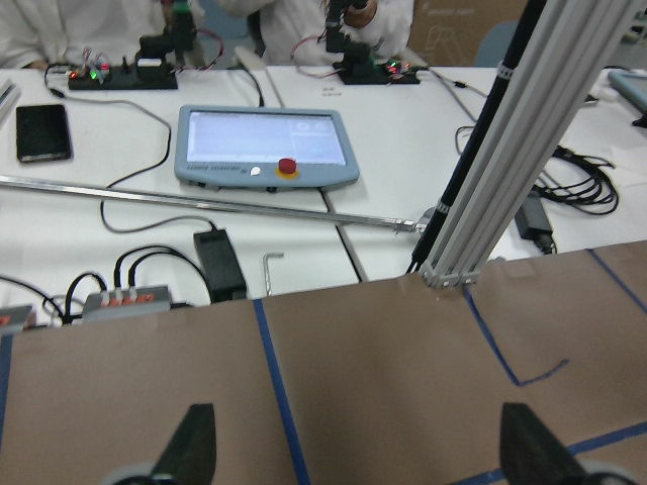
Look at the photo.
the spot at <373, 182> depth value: 32 inches
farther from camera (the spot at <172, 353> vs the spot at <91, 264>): The spot at <91, 264>
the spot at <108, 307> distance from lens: 20 inches
